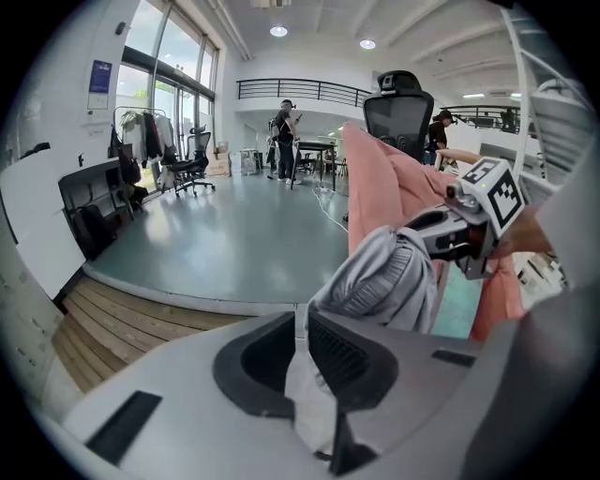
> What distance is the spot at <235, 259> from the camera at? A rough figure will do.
0.8 metres.
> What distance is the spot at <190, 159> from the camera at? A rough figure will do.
1.7 metres.
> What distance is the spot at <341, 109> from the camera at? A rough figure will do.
4.0 metres.
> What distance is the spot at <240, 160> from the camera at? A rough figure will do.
3.4 metres.
